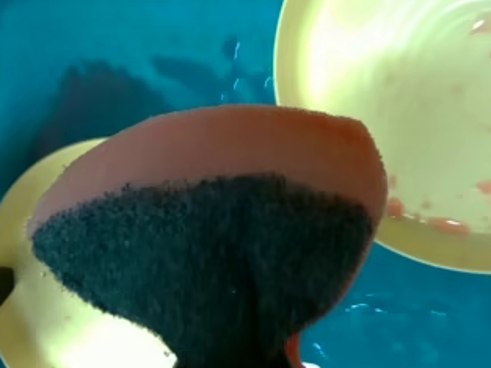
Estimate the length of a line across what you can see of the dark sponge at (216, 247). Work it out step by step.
Actual size ~ 3.4 cm
Opposite edges: (126, 187), (318, 316)
Apparent size = sqrt((318 - 126)**2 + (316 - 187)**2) = 231 px
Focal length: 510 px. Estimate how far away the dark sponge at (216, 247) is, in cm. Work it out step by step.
Depth = focal length * actual size / apparent size = 510 * 3.4 / 231 = 7.5 cm
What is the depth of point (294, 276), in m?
0.07
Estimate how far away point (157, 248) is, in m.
0.07
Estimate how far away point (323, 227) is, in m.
0.07
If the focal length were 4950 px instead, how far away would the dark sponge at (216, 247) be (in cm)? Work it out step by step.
Depth = focal length * actual size / apparent size = 4950 * 3.4 / 231 = 72.9 cm
